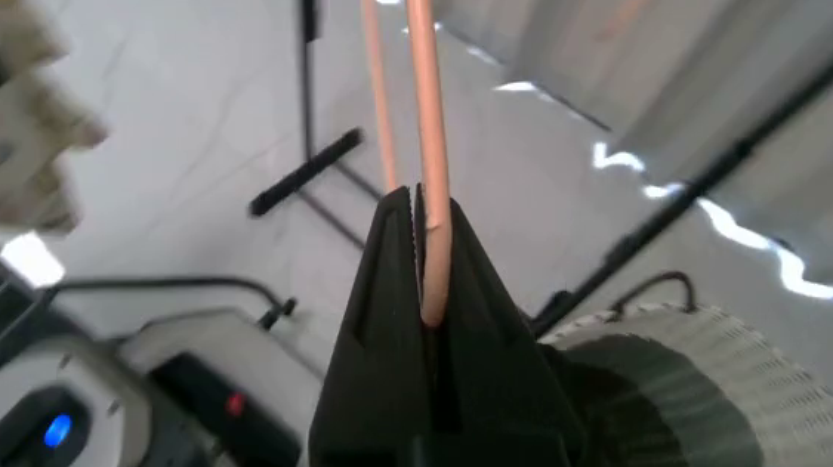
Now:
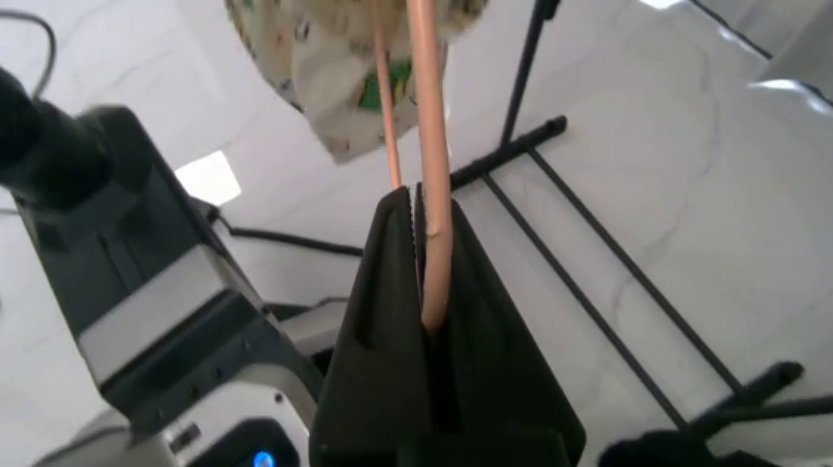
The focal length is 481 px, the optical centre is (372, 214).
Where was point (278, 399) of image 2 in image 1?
[65, 362]
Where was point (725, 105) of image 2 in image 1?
[483, 106]
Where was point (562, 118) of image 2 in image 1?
[358, 130]
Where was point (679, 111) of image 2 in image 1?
[451, 114]
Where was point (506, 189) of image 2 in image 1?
[320, 200]
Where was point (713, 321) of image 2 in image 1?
[504, 275]
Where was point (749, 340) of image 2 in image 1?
[531, 284]
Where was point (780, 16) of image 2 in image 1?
[503, 34]
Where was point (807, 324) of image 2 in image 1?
[567, 262]
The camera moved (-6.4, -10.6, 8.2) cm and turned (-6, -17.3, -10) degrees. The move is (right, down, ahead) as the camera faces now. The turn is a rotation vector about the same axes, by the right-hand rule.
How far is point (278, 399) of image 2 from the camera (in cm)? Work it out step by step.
Same point in image 1: (65, 362)
Lens distortion: small
Without the rotation = (65, 362) rotated by (6, 17.3, 10) degrees = (231, 258)
Disparity in y = 258 - 399 = -141 px
Pixels from centre = 258 - 214 = 44 px
Depth = (focal length * move down - pixels from centre * move ahead) / disparity = (481 * (-10.6) - 44 * 8.2) / (-141) = (-5098.6 - 360.8) / (-141) = -5459.4 / (-141) = 38.7 cm
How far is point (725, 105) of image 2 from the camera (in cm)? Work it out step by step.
Same point in image 1: (483, 106)
Lens distortion: too large to triangulate
Estimated depth ≈ 120.8 cm
